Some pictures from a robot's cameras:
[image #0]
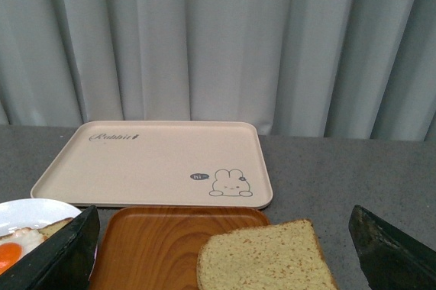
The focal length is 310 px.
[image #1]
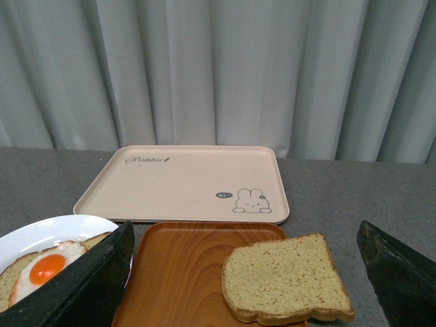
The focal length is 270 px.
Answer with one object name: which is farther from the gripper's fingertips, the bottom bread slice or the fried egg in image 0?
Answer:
fried egg
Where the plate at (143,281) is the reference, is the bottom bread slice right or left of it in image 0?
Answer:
right
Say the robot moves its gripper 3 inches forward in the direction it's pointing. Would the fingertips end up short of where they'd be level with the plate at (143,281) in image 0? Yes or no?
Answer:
yes
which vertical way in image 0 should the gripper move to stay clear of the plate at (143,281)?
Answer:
up
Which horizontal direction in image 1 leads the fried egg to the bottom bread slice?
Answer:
right
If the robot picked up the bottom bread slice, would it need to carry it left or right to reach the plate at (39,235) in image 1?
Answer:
left
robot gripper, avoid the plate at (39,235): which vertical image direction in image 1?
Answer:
up
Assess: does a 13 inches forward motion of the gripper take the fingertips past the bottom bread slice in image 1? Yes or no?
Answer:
yes
